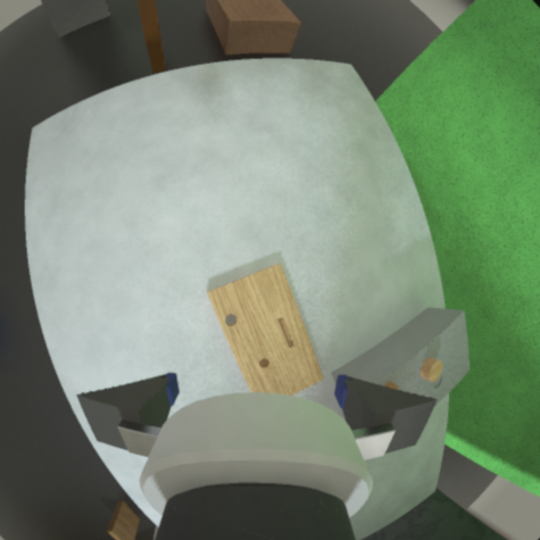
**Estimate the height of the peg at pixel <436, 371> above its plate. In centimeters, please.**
1.7

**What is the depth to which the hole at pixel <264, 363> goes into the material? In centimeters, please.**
0.8

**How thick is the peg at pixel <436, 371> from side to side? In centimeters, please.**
2.9

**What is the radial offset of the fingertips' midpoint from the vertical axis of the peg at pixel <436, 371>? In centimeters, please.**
24.3

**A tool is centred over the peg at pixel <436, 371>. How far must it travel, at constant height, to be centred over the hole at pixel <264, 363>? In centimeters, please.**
20.6

